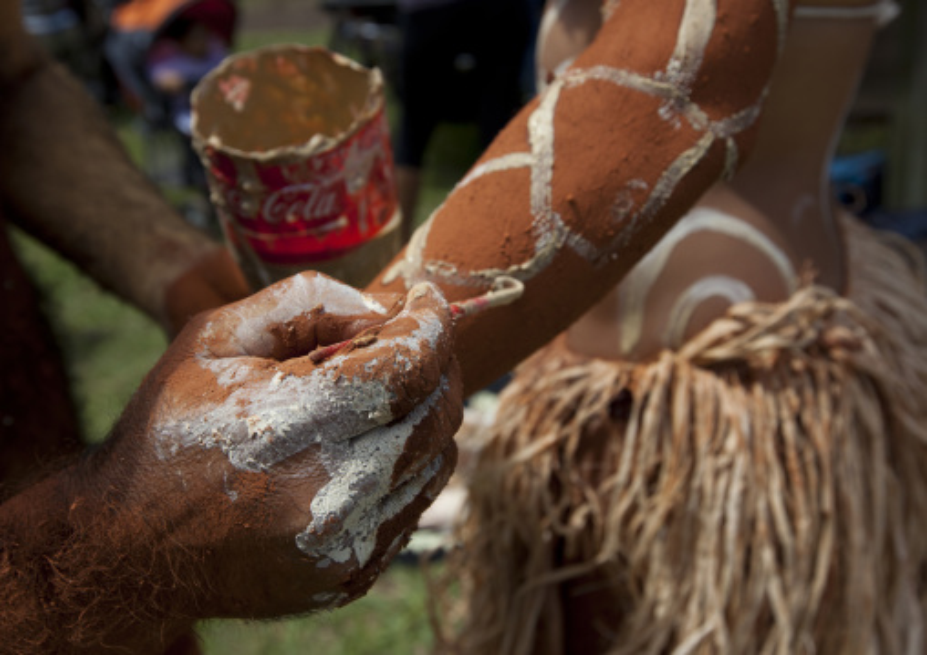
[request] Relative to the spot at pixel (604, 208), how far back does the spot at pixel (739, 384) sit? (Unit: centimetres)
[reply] 12.2 cm
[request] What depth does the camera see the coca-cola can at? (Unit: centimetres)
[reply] 48.1 cm
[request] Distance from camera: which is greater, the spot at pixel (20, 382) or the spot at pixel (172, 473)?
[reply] The spot at pixel (20, 382)
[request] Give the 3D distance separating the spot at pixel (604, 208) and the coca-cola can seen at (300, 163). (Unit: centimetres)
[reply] 10.8 cm
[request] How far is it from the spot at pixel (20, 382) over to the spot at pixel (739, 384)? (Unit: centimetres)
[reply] 28.3 cm
